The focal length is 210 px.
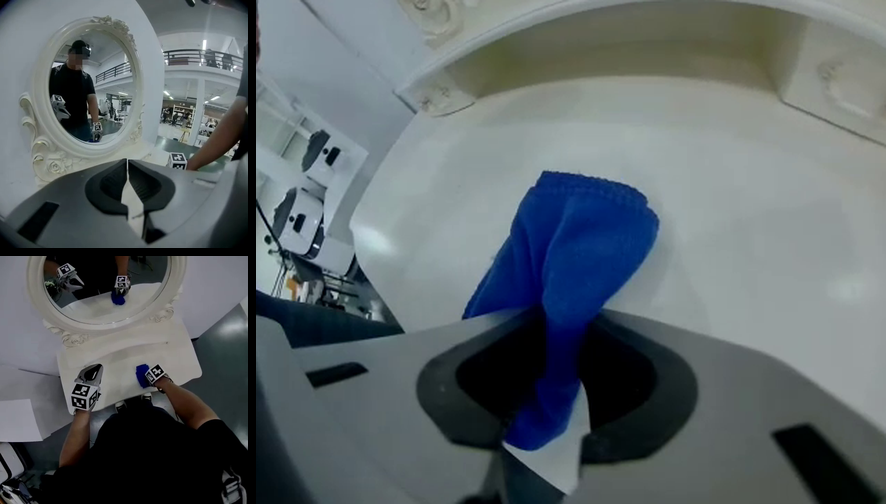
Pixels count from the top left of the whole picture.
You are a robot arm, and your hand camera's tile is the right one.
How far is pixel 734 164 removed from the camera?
11.2cm

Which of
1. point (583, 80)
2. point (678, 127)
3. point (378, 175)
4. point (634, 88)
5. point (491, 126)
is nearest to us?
point (678, 127)

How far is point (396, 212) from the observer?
0.836ft

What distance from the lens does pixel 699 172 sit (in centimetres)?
12.1

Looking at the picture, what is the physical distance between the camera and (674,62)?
14.3 centimetres

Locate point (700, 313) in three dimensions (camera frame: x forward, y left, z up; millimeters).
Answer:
(107, -71, -36)

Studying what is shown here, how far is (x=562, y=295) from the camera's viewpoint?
0.099 meters

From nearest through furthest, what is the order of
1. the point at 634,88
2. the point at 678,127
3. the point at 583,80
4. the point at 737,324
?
the point at 737,324, the point at 678,127, the point at 634,88, the point at 583,80

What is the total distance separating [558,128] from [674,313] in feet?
0.579

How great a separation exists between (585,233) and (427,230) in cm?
20.0

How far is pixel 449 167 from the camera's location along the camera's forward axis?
22.7 cm

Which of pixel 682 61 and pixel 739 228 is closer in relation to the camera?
pixel 739 228

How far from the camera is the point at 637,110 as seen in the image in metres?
0.148

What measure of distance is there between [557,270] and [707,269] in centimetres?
8.4

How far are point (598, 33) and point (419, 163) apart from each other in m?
0.328

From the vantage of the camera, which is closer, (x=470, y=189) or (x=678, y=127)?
(x=678, y=127)

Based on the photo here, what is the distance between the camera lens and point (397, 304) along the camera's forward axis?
19.9 centimetres

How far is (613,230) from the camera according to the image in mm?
104

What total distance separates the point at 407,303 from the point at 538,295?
183 mm

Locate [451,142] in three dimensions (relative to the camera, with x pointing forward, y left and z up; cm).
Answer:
(24.6, 17.4, 15.3)

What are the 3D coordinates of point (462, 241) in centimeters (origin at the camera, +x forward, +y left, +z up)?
(18.2, 10.1, 0.6)

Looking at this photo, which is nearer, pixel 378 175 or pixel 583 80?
pixel 583 80

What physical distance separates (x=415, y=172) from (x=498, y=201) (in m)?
0.216
